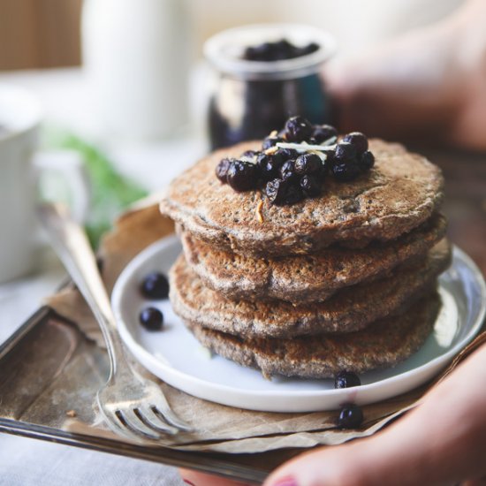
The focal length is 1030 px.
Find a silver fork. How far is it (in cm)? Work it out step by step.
Location: (123, 382)
Endpoints: (52, 205), (151, 438)
Apparent span = √((151 - 52)² + (438 - 205)²) = 253 px
Actual span ≈ 9.8 cm
Distance from the camera = focal length · actual span / apparent span = 1030 · 9.8 / 253 = 39.9 cm
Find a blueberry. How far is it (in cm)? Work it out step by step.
Location: (242, 175)
Endpoints: (230, 166), (255, 186)
Apparent span = √((255 - 230)² + (186 - 166)²) = 32 px
Actual span ≈ 1.2 cm
Distance from the camera = focal length · actual span / apparent span = 1030 · 1.2 / 32 = 38.6 cm
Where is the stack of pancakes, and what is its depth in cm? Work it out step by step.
Location: (312, 267)
Endpoints: (171, 275), (450, 256)
Apparent span = √((450 - 171)² + (275 - 256)²) = 280 px
Actual span ≈ 10.5 cm
Distance from the camera = focal length · actual span / apparent span = 1030 · 10.5 / 280 = 38.6 cm
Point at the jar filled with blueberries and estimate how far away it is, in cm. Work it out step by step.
Location: (266, 79)
Endpoints: (208, 119), (330, 35)
Apparent span = √((330 - 208)² + (119 - 35)²) = 148 px
Actual span ≈ 7.8 cm
Distance from the camera = focal length · actual span / apparent span = 1030 · 7.8 / 148 = 54.3 cm
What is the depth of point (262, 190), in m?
0.39
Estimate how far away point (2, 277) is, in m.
0.51
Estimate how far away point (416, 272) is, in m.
0.40
